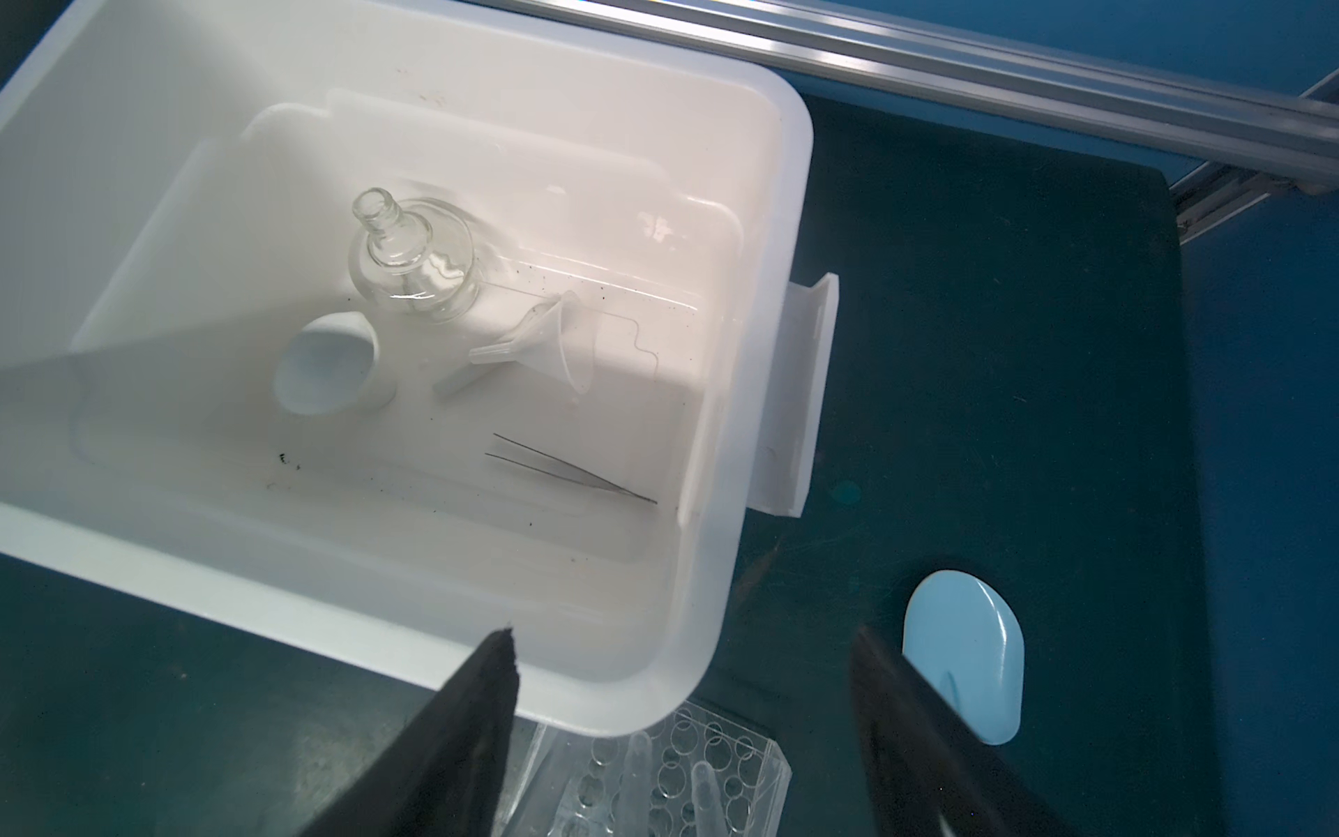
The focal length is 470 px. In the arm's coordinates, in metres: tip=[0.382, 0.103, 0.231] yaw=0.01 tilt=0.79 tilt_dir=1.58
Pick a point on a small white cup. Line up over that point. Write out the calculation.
Small white cup: pixel (332, 376)
Where the gripper would land: (667, 619)
Error right in the image ~ -0.198 m
Error up in the image ~ 0.112 m
Image right, in the arm's axes = (cos(yaw), sin(yaw)) = (cos(0.01), sin(0.01)) = (1.000, 0.010)
Image up, in the arm's axes = (-sin(yaw), cos(yaw)) = (-0.010, 1.000)
Move = error right * image right + error up * image up = -0.198 * (1.000, 0.010) + 0.112 * (-0.010, 1.000) = (-0.199, 0.110) m
Goal = tip + move = (0.382, 0.103) + (-0.199, 0.110) = (0.183, 0.213) m
Distance to move = sqrt((-0.199)**2 + 0.110**2) = 0.227 m
Lined up already (within 0.02 m)? 0.227 >= 0.02, so no
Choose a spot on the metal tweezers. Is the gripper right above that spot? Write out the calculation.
Metal tweezers: pixel (602, 483)
Where the gripper would land: (667, 619)
Error right in the image ~ -0.044 m
Error up in the image ~ 0.059 m
Image right, in the arm's axes = (cos(yaw), sin(yaw)) = (cos(0.01), sin(0.01)) = (1.000, 0.010)
Image up, in the arm's axes = (-sin(yaw), cos(yaw)) = (-0.010, 1.000)
Move = error right * image right + error up * image up = -0.044 * (1.000, 0.010) + 0.059 * (-0.010, 1.000) = (-0.045, 0.059) m
Goal = tip + move = (0.382, 0.103) + (-0.045, 0.059) = (0.337, 0.162) m
Distance to move = sqrt((-0.045)**2 + 0.059**2) = 0.074 m
Lined up (within 0.02 m)? 0.074 >= 0.02, so no
